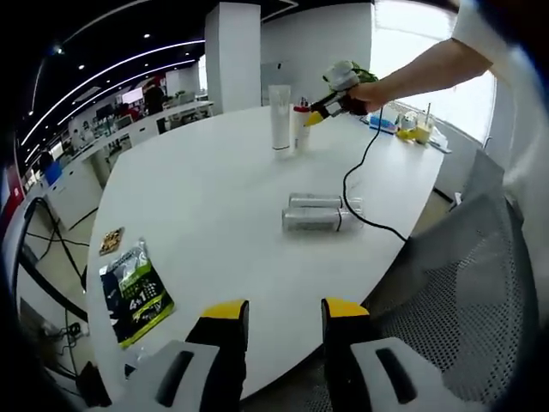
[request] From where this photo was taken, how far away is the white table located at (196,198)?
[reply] 32.1 cm
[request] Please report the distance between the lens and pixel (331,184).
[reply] 35.8 cm
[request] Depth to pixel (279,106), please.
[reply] 34.7 cm
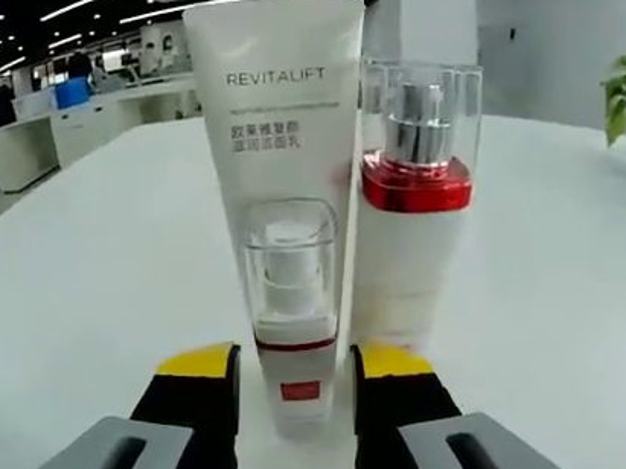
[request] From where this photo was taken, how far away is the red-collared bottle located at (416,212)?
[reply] 9.8 cm
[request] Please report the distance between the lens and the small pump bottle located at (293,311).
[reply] 9.7 cm
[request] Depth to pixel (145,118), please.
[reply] 246.7 cm
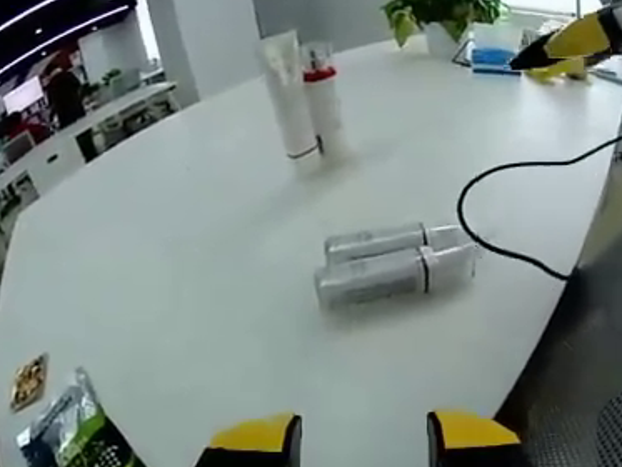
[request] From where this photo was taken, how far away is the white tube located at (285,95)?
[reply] 39.9 cm
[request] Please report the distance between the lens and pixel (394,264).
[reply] 26.4 cm
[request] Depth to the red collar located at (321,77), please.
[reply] 41.0 cm
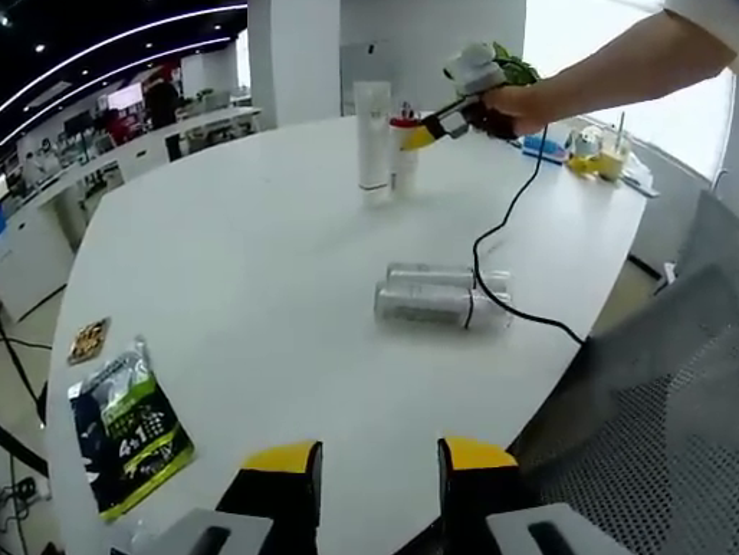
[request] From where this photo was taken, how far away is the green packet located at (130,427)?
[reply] 16.3 cm
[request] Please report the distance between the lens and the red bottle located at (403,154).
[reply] 42.0 cm
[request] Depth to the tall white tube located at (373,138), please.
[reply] 38.3 cm
